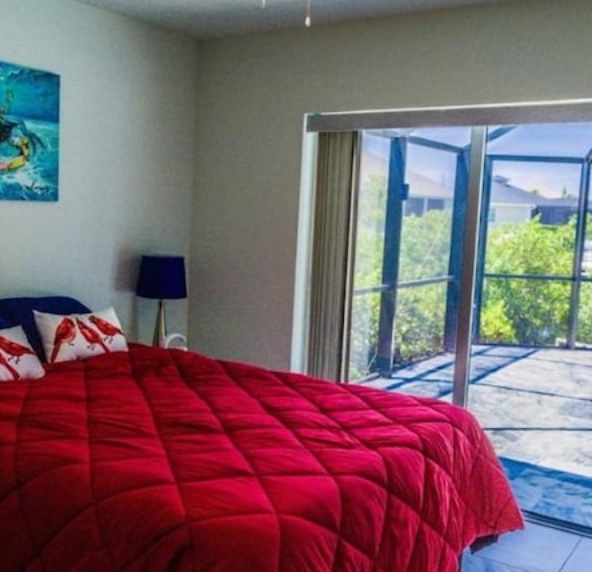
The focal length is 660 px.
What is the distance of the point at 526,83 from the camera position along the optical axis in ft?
10.2

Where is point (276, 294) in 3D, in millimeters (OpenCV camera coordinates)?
(-116, 48, 4034)

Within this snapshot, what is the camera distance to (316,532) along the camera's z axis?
1.68 metres

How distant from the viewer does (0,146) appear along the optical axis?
131 inches

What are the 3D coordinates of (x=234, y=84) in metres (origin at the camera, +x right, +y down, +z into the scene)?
(-0.39, -1.26, 4.15)

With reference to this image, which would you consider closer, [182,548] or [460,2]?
[182,548]

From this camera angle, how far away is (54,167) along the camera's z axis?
3564 mm

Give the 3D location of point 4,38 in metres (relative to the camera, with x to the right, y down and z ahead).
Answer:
(-1.43, -1.22, 3.31)

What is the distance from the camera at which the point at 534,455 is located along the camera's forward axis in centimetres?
378

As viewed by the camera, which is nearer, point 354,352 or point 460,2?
point 460,2

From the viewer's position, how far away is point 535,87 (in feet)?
10.1

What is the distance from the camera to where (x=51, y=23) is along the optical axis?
3.49 meters

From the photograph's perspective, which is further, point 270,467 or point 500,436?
point 500,436

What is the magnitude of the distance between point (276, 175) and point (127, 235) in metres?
0.97

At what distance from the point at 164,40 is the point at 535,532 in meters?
3.46

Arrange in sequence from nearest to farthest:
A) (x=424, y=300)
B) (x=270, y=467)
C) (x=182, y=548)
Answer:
1. (x=182, y=548)
2. (x=270, y=467)
3. (x=424, y=300)

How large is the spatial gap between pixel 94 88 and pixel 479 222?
2251 mm

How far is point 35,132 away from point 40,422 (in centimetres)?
179

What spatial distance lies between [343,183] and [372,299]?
72 cm

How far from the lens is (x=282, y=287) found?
4008mm

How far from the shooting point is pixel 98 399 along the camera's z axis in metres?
2.59

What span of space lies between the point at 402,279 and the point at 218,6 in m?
1.82

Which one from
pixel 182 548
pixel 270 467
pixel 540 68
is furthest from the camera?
pixel 540 68
